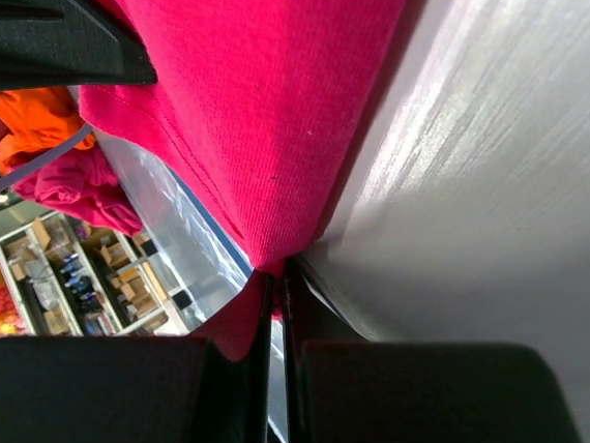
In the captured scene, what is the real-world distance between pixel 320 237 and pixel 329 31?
6.0cm

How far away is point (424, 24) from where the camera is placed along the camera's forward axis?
53mm

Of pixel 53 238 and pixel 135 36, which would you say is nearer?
pixel 135 36

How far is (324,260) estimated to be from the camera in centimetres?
12.3

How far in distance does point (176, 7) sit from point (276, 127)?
0.04 metres

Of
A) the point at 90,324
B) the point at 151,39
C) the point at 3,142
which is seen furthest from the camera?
the point at 90,324

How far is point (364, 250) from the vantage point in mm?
97

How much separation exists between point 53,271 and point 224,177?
4.18 meters

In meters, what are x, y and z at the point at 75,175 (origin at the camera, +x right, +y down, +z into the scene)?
(-0.356, -0.075, 0.642)

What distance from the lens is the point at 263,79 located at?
8.4 centimetres

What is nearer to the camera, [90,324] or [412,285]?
[412,285]

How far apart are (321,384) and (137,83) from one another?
152 millimetres

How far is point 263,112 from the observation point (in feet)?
0.29

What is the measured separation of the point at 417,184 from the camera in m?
0.07

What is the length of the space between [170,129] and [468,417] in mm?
148

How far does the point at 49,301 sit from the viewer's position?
3.54 metres

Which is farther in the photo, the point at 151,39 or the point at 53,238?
the point at 53,238

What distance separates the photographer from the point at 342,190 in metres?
0.09

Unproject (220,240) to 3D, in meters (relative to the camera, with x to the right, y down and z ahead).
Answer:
(-0.039, 0.010, 0.215)

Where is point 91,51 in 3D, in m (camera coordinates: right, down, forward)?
(-0.073, -0.061, 0.141)

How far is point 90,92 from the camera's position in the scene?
0.16 meters

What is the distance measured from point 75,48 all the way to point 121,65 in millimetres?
16

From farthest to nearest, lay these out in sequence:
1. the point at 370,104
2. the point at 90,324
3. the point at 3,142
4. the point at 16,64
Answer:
the point at 90,324 > the point at 3,142 > the point at 16,64 > the point at 370,104
